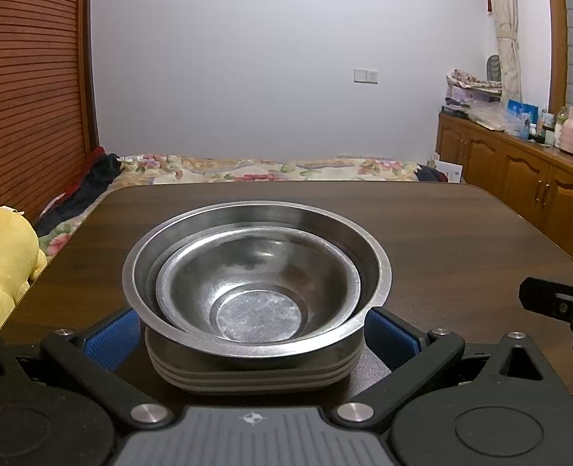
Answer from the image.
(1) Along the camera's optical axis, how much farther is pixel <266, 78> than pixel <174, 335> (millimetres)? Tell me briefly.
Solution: Something like 1856 mm.
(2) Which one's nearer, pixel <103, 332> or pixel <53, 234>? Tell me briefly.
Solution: It's pixel <103, 332>.
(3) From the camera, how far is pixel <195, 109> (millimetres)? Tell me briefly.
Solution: Roughly 2052 mm.
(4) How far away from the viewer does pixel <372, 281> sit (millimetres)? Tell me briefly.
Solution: 213 mm.
